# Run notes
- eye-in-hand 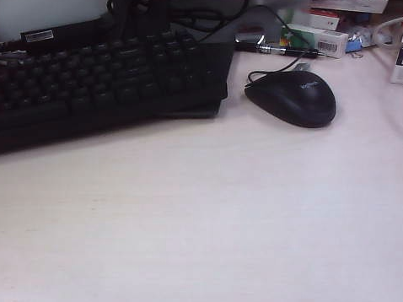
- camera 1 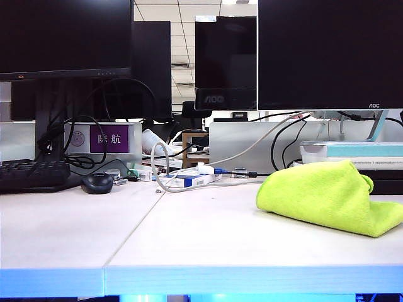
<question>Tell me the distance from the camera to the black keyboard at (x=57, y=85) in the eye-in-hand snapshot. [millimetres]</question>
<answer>411 millimetres</answer>
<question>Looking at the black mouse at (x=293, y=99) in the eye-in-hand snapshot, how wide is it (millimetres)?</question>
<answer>57 millimetres</answer>
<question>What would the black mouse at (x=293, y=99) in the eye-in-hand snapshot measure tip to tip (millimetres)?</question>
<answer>89 millimetres</answer>
